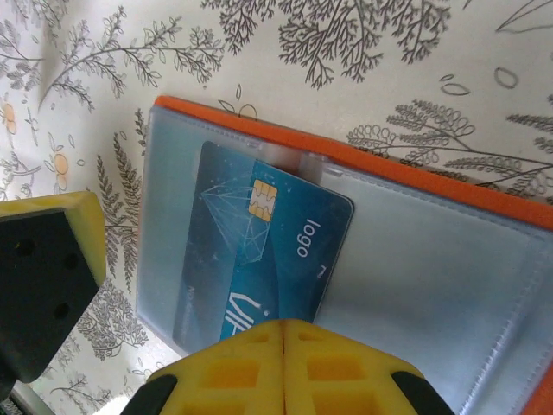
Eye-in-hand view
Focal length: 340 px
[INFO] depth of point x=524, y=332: 7.6 centimetres
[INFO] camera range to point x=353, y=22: 9.0 centimetres
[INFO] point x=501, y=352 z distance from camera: 7.9 centimetres
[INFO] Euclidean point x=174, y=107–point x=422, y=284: 10.4 centimetres
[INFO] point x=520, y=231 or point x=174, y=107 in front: point x=520, y=231
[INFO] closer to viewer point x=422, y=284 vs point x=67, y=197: point x=422, y=284
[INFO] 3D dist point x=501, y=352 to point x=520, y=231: 3.0 centimetres
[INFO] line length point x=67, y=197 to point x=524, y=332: 15.3 centimetres
